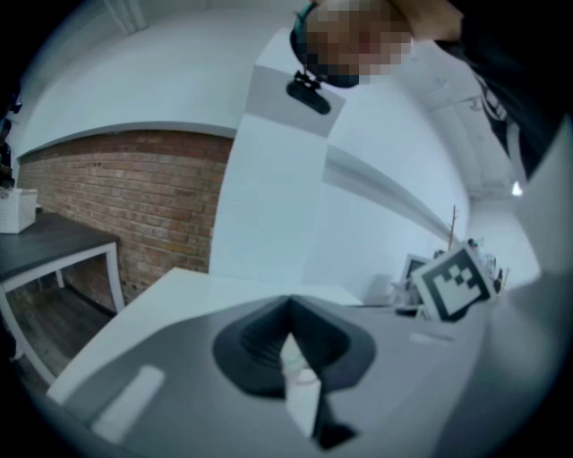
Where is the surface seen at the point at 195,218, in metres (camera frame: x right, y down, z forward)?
(-0.485, -0.048, 0.634)

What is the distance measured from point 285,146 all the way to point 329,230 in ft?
1.797

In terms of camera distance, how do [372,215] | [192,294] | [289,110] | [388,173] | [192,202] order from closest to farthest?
1. [192,294]
2. [289,110]
3. [192,202]
4. [388,173]
5. [372,215]

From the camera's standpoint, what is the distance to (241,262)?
0.528 m

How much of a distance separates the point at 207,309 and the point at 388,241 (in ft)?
4.225

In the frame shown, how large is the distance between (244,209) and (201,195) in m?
0.321

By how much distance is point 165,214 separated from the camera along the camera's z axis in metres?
0.583

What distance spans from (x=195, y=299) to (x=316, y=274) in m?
0.689

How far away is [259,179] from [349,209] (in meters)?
0.630

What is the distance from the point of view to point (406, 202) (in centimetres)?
103.0

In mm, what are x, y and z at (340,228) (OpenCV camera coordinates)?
(347, 6, 846)

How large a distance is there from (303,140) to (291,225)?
0.389m

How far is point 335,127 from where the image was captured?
60.0cm

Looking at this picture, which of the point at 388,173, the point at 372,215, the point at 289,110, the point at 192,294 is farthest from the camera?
the point at 372,215

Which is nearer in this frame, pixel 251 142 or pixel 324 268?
pixel 251 142

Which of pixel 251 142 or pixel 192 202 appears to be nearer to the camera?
pixel 251 142

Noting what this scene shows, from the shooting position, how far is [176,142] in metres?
0.554

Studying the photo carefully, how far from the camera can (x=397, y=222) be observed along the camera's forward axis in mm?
1012

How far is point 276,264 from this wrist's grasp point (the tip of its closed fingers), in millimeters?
472

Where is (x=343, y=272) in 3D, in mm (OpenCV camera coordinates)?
(397, 319, 892)

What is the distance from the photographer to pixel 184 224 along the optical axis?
0.620 m

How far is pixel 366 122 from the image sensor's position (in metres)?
0.655

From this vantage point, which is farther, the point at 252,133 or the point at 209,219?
the point at 209,219

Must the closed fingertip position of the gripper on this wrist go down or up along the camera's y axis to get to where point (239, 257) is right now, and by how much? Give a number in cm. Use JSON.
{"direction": "down", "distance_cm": 6.7}

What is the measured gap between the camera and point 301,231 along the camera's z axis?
22.87 inches

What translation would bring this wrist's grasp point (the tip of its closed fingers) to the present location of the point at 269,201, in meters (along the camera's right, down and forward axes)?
(-0.078, -0.158, 0.425)

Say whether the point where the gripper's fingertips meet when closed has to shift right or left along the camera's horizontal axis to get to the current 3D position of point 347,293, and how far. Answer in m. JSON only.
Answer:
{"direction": "right", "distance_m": 0.281}
